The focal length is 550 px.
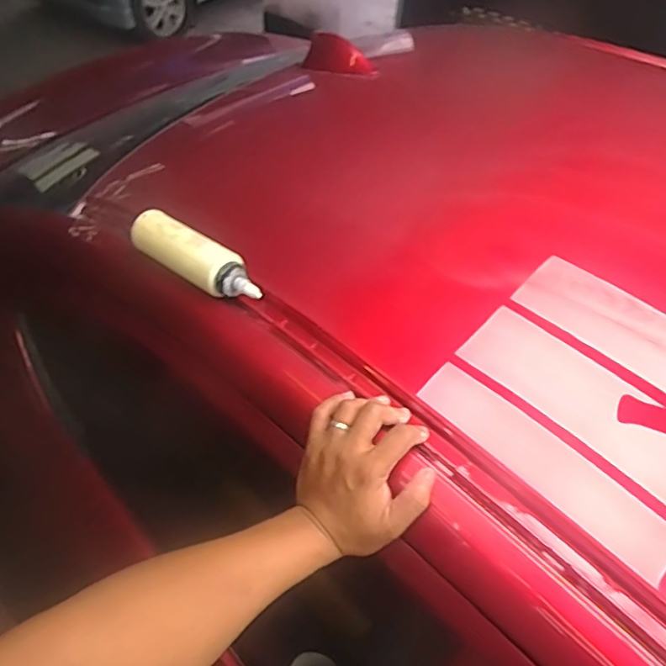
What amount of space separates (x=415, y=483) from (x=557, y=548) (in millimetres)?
135

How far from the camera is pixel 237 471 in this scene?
2.454m

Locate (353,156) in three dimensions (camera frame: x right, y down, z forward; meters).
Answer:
(0.030, -0.257, 0.797)

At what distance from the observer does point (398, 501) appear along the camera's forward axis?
1.565 feet

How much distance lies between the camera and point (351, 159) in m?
0.791

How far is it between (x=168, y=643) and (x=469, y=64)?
1045 mm

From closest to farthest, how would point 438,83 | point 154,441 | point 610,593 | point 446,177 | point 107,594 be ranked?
point 107,594 → point 610,593 → point 446,177 → point 438,83 → point 154,441

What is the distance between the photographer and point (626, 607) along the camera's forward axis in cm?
44.4

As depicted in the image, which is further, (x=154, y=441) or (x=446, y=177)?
(x=154, y=441)

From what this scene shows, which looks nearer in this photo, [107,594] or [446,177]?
[107,594]

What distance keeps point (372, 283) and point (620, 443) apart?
1.127 ft

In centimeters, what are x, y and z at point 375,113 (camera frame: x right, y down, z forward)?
(6.9, -35.5, 88.4)

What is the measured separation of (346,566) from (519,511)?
0.718m

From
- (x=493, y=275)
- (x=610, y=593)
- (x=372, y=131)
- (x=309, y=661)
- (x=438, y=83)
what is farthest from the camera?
(x=309, y=661)

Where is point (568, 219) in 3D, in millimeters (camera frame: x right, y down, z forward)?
(306, -147, 707)

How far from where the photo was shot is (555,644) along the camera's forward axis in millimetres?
452

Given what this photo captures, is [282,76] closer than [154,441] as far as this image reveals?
Yes

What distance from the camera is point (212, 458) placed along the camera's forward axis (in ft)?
7.932

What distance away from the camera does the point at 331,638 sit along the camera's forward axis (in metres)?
1.105

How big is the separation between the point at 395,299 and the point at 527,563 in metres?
0.323

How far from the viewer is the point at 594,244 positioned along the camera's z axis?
0.705m

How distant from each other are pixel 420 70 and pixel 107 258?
0.811 m

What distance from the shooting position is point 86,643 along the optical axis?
32.5 centimetres
